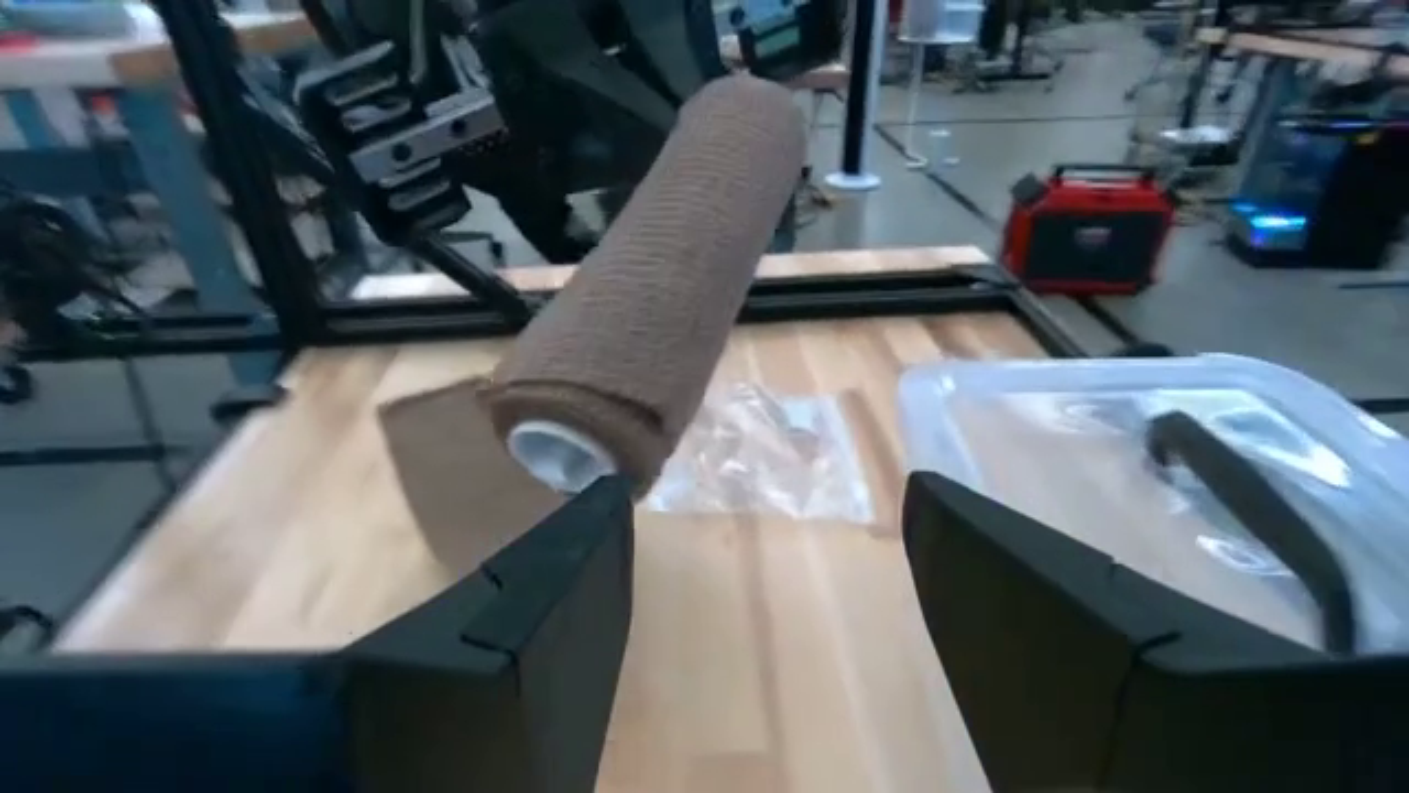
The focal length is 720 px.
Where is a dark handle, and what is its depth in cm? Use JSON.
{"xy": [1181, 439], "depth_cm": 25.9}
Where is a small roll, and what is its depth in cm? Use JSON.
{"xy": [604, 373], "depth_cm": 12.4}
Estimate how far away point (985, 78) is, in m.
5.01
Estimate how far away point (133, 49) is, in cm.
108.7
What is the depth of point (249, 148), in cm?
61.7
